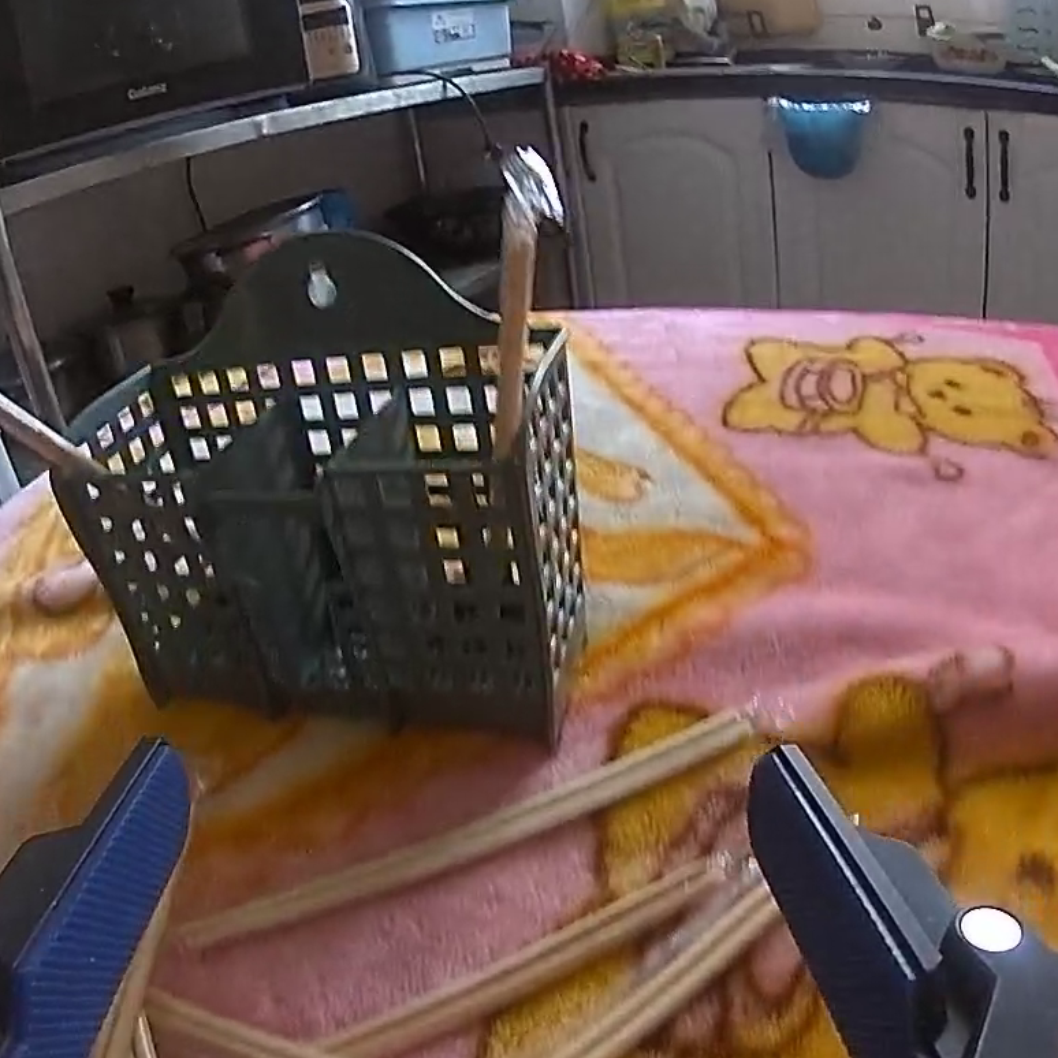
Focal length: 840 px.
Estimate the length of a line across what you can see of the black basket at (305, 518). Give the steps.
True size ~ 17.1 cm
Edge pixels: (303, 706), (351, 233)
Size in the image = sqrt((351 - 303)**2 + (706 - 233)**2) = 475 px
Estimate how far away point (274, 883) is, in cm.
24.1
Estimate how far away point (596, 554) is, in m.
0.366
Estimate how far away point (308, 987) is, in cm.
20.7
